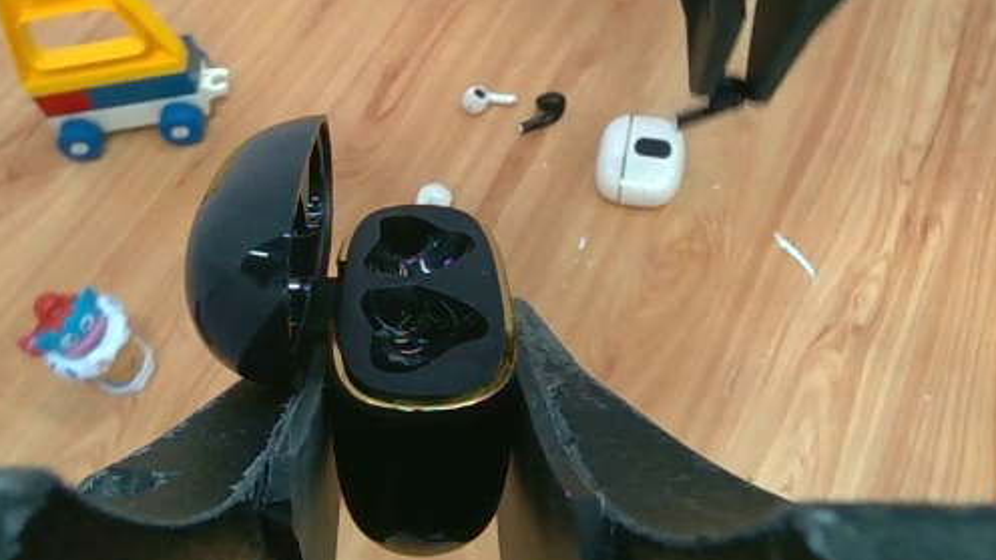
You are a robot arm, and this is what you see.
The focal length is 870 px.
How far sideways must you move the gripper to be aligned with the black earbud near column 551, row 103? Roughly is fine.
I'd say 0.07 m to the right.
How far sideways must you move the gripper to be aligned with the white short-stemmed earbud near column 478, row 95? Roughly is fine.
I'd say 0.03 m to the right.
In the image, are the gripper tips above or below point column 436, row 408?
The gripper tips appear above point column 436, row 408 in the image.
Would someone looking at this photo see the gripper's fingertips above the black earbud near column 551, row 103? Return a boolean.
False.
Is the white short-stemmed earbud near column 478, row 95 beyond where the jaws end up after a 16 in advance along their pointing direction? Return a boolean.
false
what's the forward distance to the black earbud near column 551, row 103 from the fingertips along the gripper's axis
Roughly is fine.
0.28 m.
